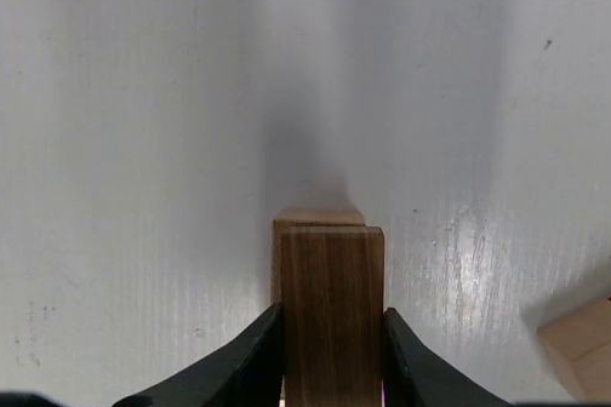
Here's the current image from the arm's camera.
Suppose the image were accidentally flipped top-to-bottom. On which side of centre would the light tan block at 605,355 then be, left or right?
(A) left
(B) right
B

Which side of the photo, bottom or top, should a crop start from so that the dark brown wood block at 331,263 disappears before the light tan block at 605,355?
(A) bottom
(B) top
B

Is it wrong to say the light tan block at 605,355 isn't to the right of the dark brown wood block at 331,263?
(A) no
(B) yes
B

